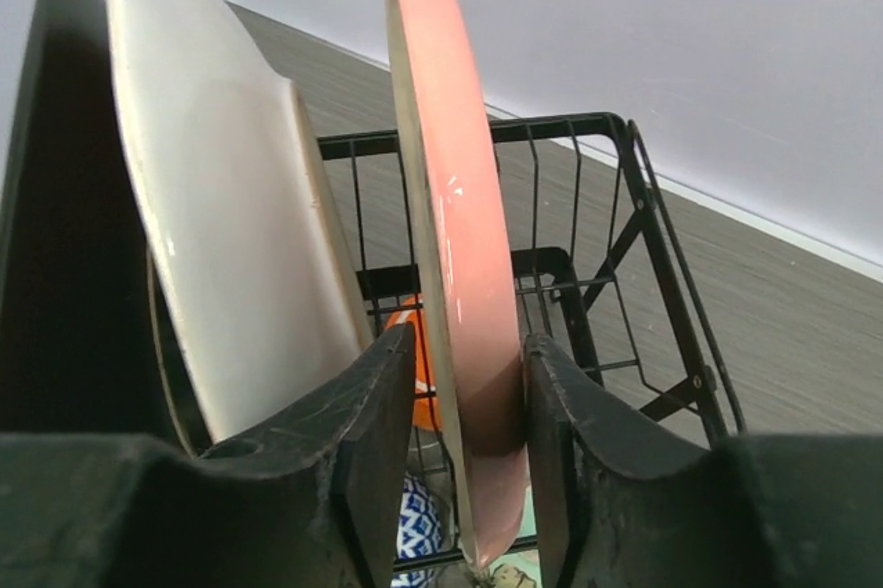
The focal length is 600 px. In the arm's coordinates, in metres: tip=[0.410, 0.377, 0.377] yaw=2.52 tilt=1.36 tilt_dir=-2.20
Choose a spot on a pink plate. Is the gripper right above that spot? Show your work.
Pink plate: at (456, 217)
Spot straight below the gripper: (465, 342)
Error right in the image ≈ -0.002 m
Error up in the image ≈ 0.012 m
Image right, in the arm's axes = (cos(yaw), sin(yaw)) = (cos(2.52), sin(2.52)) = (-0.813, 0.582)
Image up, in the arm's axes = (-sin(yaw), cos(yaw)) = (-0.582, -0.813)
Move = error right * image right + error up * image up = -0.002 * (-0.813, 0.582) + 0.012 * (-0.582, -0.813) = (-0.005, -0.011) m
New position = tip + move = (0.410, 0.377) + (-0.005, -0.011) = (0.405, 0.366) m
Length of the move = sqrt((-0.005)^2 + (-0.011)^2) = 0.012 m
Lined up (within 0.02 m)? 0.012 < 0.02, so yes
